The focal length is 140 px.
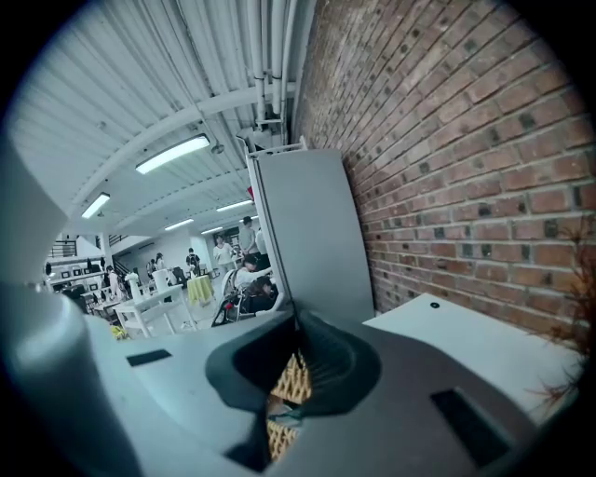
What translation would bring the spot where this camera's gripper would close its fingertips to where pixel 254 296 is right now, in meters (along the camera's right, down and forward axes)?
(-0.408, 0.465, 1.120)

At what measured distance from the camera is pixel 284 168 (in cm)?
72.0

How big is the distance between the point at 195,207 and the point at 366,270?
15.864ft

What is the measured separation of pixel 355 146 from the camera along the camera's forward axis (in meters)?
0.69

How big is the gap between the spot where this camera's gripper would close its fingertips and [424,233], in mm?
598

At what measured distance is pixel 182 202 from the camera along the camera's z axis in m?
3.28

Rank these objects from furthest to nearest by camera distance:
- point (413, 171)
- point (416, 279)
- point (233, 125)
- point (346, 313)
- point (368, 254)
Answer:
point (233, 125)
point (368, 254)
point (346, 313)
point (416, 279)
point (413, 171)

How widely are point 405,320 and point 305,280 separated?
1.678 ft

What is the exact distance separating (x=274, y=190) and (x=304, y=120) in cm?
119.1

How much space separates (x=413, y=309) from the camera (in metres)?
0.31

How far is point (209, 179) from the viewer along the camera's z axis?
291.6 centimetres

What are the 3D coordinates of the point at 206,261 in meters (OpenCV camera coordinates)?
(-3.064, 0.665, 4.119)

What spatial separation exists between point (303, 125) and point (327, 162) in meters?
1.07

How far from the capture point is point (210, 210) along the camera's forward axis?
393.6 centimetres

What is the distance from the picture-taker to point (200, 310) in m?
2.41

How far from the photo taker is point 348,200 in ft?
2.53

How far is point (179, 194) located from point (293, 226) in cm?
381.5

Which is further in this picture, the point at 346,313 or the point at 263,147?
the point at 263,147

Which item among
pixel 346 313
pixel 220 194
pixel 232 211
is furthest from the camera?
pixel 232 211

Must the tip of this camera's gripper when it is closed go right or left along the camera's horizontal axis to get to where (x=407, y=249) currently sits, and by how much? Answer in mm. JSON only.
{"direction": "right", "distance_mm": 493}

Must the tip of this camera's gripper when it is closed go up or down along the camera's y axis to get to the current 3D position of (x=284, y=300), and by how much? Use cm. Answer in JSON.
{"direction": "down", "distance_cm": 19.4}

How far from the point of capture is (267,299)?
128.6cm

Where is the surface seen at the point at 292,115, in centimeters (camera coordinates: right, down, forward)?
(-9.1, -175.2, 158.6)

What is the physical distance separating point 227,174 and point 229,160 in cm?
54.1

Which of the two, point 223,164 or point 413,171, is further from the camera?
point 223,164

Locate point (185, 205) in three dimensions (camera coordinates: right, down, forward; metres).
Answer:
(-3.444, -1.084, 3.522)
